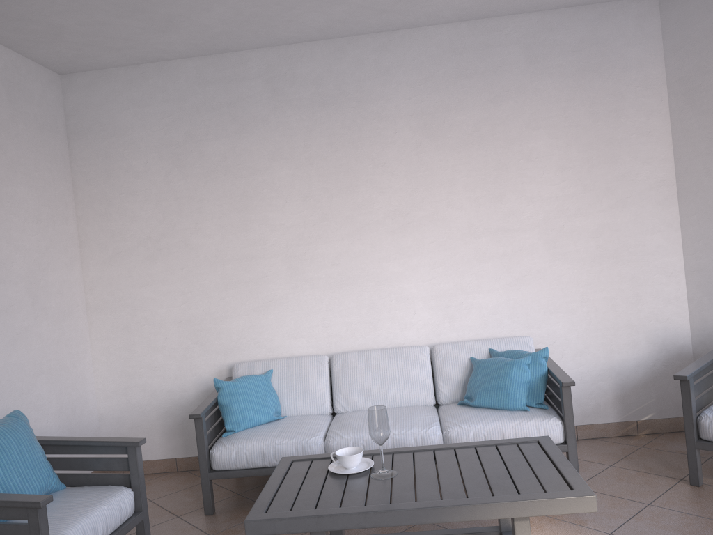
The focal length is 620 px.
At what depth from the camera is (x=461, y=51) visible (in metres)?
4.18

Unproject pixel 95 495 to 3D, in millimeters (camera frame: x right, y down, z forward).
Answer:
(-1221, 1068, 2892)

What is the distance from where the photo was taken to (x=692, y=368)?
10.9 feet

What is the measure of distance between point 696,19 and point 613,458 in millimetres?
2805

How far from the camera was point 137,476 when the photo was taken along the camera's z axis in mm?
3066

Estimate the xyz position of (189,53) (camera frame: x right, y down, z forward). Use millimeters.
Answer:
(-1144, -1469, 4238)

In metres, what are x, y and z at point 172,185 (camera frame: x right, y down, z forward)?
(-1.30, -0.58, 4.36)

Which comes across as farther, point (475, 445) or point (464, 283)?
point (464, 283)

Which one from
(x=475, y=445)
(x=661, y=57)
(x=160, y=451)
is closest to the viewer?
(x=475, y=445)

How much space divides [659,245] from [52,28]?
4024 millimetres

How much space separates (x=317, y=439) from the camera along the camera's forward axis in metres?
3.53

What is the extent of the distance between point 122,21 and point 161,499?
9.56 feet

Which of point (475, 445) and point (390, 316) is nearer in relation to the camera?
point (475, 445)

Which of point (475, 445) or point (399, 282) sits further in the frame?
point (399, 282)

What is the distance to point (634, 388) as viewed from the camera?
4151 millimetres

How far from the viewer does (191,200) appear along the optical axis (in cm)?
435

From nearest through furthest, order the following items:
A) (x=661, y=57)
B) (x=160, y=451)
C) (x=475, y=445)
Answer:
1. (x=475, y=445)
2. (x=661, y=57)
3. (x=160, y=451)

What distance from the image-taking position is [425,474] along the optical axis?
2.55 metres

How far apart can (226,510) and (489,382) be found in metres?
1.71

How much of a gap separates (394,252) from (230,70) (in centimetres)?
171

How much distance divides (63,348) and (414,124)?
2.79m

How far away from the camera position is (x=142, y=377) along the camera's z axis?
4.41 meters

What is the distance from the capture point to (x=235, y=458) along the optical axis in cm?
353
